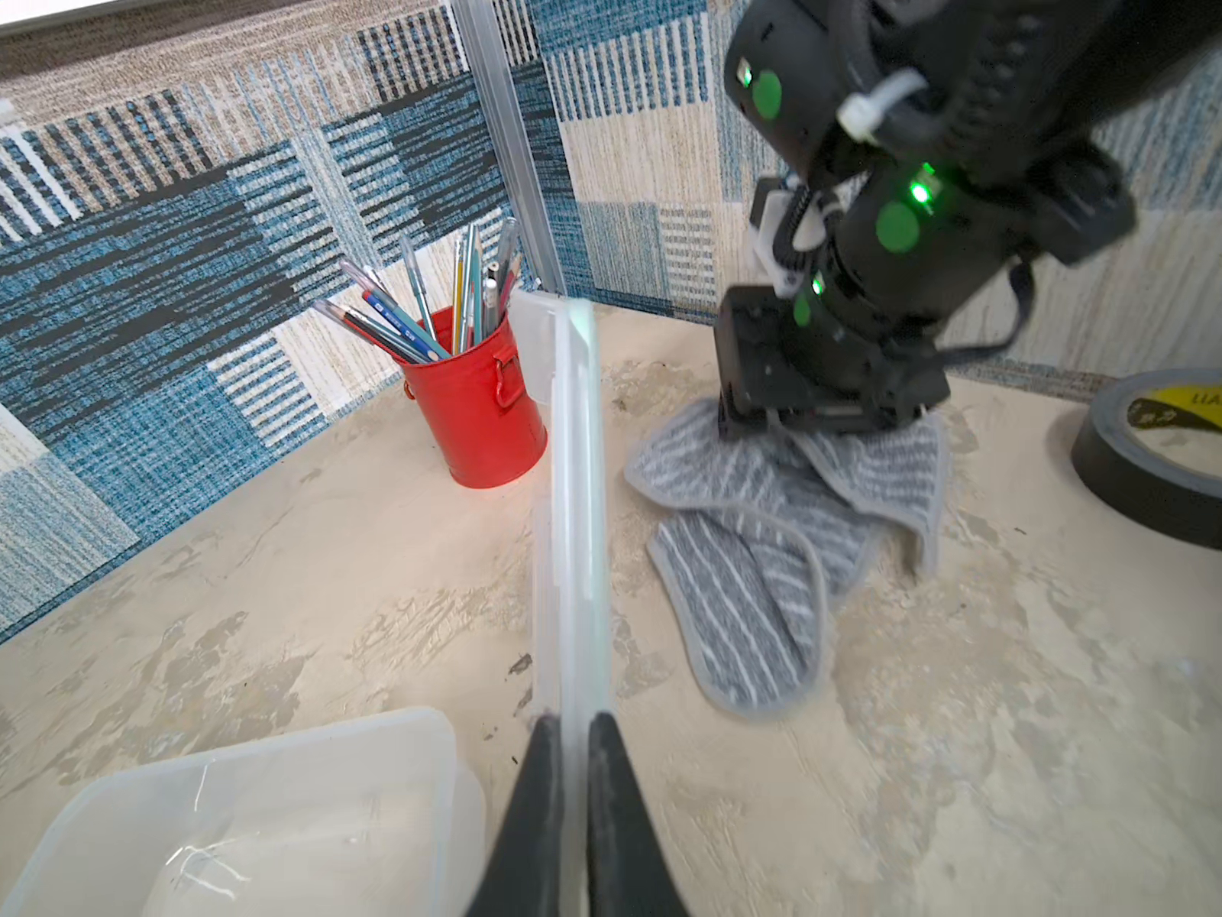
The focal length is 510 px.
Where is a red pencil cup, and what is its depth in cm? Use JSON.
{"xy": [482, 415], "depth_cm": 39.0}
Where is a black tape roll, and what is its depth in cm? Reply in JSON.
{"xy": [1169, 504], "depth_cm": 25.5}
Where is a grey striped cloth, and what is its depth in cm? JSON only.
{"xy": [782, 501], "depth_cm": 30.2}
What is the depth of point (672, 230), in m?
0.562
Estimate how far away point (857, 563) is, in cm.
28.1
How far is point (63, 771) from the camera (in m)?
0.323
